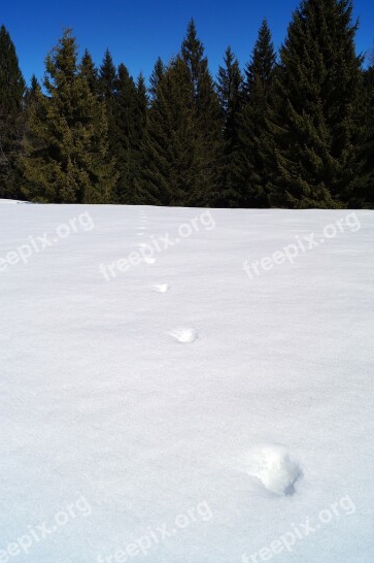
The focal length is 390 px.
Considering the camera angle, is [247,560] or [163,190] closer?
[247,560]

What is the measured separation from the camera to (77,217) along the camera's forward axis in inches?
198

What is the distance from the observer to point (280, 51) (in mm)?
13656

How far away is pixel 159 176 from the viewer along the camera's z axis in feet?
52.4

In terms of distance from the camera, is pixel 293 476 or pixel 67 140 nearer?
pixel 293 476

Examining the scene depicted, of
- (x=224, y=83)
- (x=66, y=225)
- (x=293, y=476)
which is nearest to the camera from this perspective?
(x=293, y=476)

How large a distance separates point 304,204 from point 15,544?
12.4m

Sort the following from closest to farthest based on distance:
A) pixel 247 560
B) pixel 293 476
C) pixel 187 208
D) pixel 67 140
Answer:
pixel 247 560 < pixel 293 476 < pixel 187 208 < pixel 67 140

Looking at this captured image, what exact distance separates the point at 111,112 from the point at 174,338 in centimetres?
2126

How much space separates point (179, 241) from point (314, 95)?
11.3 metres

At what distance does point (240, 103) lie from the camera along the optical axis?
68.4ft

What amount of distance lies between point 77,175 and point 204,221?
11.7 meters

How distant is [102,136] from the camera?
1627 cm

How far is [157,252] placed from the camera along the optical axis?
2.78 metres

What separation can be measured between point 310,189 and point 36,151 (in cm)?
1046

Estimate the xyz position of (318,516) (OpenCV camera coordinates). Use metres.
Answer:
(0.24, 0.42, 0.71)

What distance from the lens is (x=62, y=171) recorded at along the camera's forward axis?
14.7 m

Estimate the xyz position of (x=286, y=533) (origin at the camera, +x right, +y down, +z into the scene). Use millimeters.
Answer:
(171, 431, 673)

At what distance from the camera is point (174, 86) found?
16144 mm

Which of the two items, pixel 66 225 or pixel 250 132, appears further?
pixel 250 132

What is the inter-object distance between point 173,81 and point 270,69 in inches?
282

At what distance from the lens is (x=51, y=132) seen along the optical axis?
14613 millimetres

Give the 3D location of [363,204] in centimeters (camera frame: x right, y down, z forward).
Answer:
(554, -243, 1224)
